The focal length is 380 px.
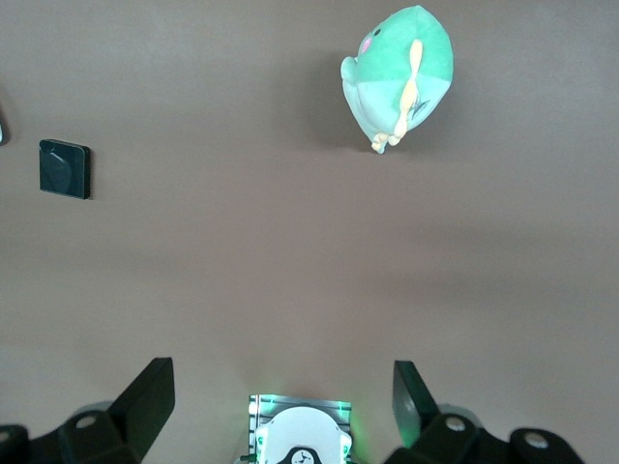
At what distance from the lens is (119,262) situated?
2.116 ft

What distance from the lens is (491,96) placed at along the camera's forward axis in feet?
1.78

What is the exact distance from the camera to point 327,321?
0.66m

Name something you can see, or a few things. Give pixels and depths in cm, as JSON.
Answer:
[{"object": "green plush dinosaur", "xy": [398, 74], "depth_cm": 37.4}, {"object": "phone", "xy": [65, 167], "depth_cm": 58.7}]

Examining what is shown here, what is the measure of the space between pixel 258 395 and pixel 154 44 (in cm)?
62.6

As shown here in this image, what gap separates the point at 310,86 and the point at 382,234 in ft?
0.83

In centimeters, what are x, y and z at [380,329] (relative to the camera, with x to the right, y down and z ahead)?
(12.1, 16.9, 66.1)

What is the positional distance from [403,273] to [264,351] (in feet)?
0.95

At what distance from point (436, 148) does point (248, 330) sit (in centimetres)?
44.3

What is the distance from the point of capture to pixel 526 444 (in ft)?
0.31

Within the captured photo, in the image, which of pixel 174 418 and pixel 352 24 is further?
pixel 174 418

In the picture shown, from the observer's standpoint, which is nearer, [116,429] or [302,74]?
[116,429]

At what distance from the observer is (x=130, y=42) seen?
54.3 cm

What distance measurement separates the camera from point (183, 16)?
53.0 centimetres

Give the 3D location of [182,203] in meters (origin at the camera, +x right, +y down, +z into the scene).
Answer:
(-0.212, -0.049, 0.610)

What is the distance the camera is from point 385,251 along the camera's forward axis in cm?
61.9

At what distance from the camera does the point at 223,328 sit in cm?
67.4

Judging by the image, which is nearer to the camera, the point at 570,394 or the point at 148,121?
the point at 148,121
